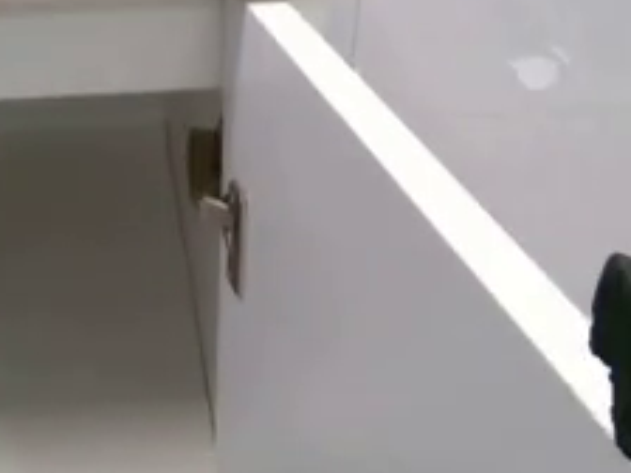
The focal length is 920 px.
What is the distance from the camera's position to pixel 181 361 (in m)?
0.67

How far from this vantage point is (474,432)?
25.0 cm

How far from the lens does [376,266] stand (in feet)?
0.96

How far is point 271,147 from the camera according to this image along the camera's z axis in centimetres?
36.9

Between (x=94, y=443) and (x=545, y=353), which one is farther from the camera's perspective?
(x=94, y=443)

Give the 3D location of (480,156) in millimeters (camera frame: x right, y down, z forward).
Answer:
(200, -98, 1212)

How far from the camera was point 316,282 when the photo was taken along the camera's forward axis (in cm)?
34.1

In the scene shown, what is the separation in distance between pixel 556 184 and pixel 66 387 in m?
0.82

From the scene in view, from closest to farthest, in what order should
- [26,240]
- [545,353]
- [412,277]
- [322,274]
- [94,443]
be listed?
1. [545,353]
2. [412,277]
3. [322,274]
4. [94,443]
5. [26,240]

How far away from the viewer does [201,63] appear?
0.41 m

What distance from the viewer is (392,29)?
107.2 centimetres

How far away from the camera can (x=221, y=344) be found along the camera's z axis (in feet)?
1.62

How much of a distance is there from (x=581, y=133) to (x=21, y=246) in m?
0.77

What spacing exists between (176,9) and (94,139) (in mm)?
531

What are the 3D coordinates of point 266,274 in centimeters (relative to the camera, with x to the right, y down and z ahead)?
(-2.3, 1.7, 40.2)

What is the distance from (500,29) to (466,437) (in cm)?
92.5

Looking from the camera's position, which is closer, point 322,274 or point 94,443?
point 322,274

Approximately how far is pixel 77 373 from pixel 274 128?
0.36 metres

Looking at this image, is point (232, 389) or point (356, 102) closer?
point (356, 102)

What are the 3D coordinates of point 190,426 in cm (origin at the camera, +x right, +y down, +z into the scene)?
(-8.7, 13.0, 62.3)

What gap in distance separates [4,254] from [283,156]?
1.535 feet

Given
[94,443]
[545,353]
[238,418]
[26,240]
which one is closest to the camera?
[545,353]

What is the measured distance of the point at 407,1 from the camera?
3.480 ft
